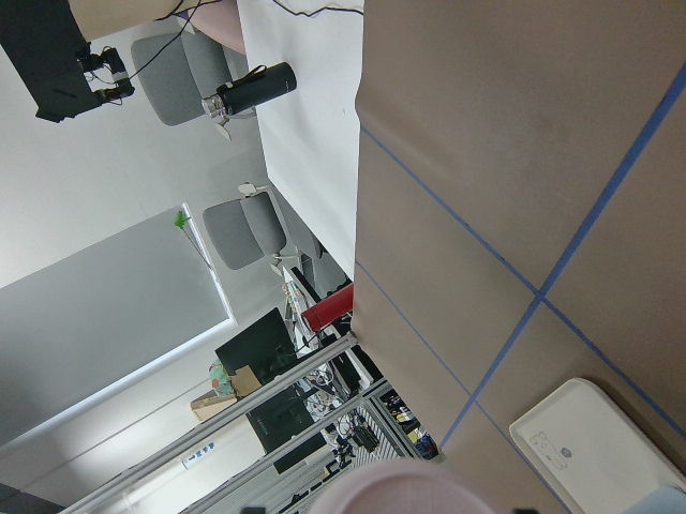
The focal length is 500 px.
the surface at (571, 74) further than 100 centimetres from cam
no
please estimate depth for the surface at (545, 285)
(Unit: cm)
about 62.3 centimetres
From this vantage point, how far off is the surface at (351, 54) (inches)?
about 37.3 inches
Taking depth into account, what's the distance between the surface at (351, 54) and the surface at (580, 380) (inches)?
about 27.3 inches
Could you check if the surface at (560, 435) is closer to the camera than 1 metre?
yes
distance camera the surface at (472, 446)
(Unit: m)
about 1.099 metres
